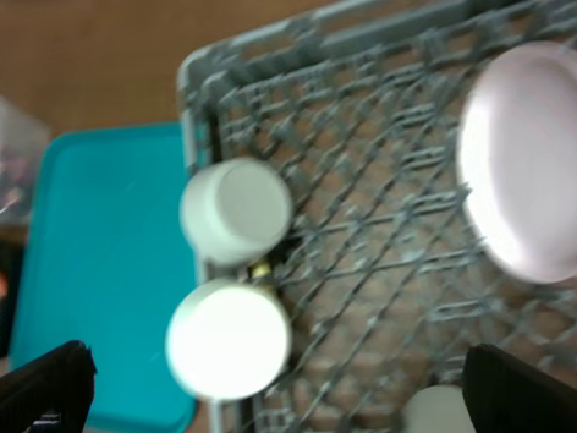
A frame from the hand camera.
Query: From where this photo was taken, how far away is the pinkish-white plate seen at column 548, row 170? Give it in millimeters. Answer in a sentence.
Result: The pinkish-white plate sits about 316 millimetres away.
Query: How far is the pinkish-white plate displaced sideways from the gripper fingers? Give it in millimeters. Tell me briefly.
Result: Estimate: 216 millimetres right.
